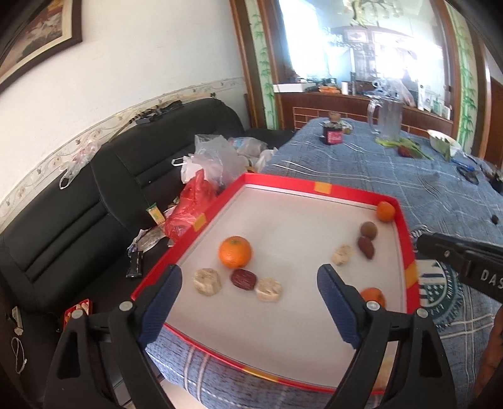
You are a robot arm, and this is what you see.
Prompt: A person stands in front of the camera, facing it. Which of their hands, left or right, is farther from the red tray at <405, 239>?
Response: right

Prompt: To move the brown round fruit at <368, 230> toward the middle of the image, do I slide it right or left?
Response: left

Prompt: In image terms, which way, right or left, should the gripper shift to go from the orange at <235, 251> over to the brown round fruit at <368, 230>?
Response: right

